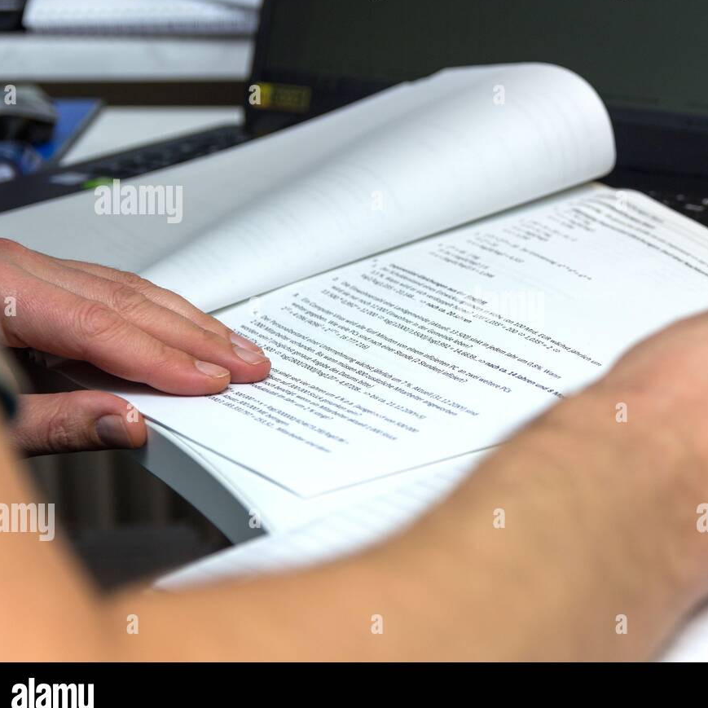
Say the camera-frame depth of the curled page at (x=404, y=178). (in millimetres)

767 millimeters

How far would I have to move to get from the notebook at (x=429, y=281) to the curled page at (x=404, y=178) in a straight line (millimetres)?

64 millimeters

